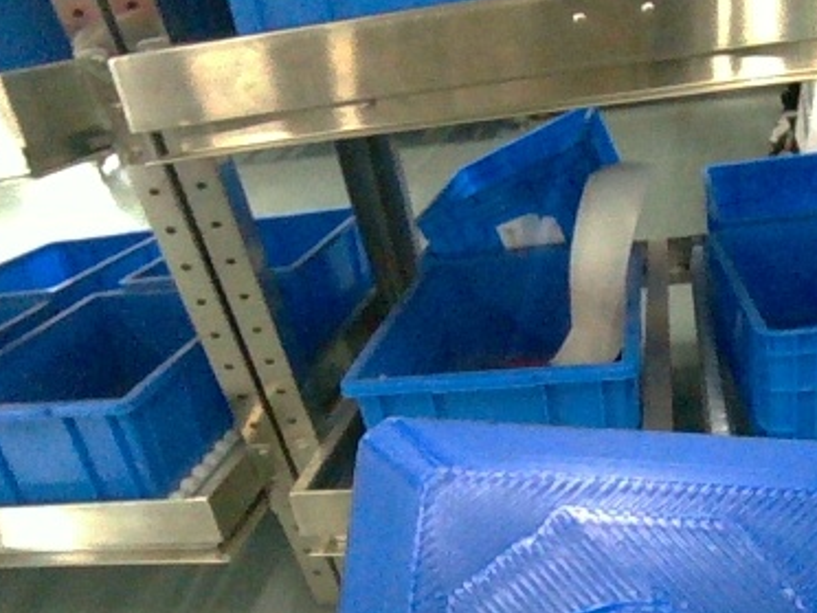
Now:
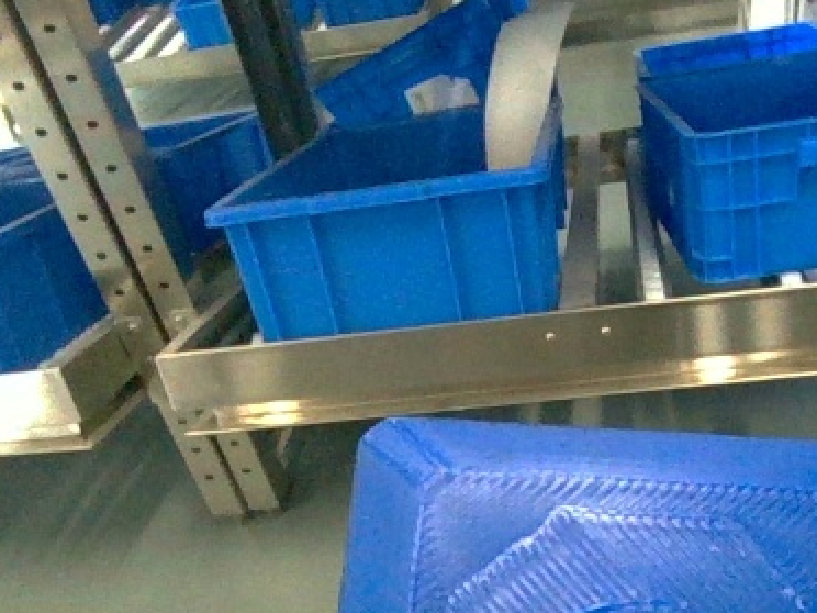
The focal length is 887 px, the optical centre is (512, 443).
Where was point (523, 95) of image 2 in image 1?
[608, 248]
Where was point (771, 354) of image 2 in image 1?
out of view
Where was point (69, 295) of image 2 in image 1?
[204, 414]
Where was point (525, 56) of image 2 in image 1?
[611, 211]
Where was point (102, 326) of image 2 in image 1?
[234, 448]
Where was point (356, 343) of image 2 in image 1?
hidden
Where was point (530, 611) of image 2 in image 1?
moved
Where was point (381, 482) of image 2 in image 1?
on the gripper
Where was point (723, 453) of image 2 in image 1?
on the gripper
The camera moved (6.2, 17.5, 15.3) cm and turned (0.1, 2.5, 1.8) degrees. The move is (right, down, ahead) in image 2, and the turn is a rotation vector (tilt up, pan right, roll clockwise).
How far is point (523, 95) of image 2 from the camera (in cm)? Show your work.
Same point in image 1: (608, 248)
Lens distortion: small
Corrected for the turn = (608, 248) rotated by (-0.1, -2.5, -1.8) degrees = (563, 248)
Parallax in y = 248 − 95 = 153 px
Pixels from centre = 248 − 443 = -195 px
Depth = (focal length × move down − pixels from centre × move ahead) / parallax = (887 × 17.5 − (-195) × 15.3) / 153 = (15522.5 − (-2983.5)) / 153 = 18506 / 153 = 121.0 cm
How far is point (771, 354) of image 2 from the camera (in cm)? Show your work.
Same point in image 1: out of view, so can't triangulate
Estimated depth ≈ 91.5 cm
